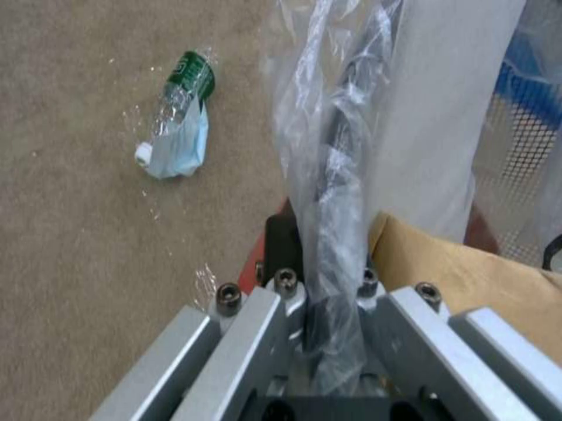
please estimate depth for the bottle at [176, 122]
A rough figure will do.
Approx. 39 cm
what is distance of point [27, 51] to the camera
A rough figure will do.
Approx. 44 cm
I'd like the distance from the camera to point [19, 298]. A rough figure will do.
Approx. 34 cm
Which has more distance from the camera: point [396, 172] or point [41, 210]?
Point [41, 210]
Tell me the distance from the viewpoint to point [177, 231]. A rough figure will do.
Approx. 41 cm
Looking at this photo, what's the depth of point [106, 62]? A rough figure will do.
Approx. 47 cm
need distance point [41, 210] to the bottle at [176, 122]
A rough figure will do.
Approx. 19 cm
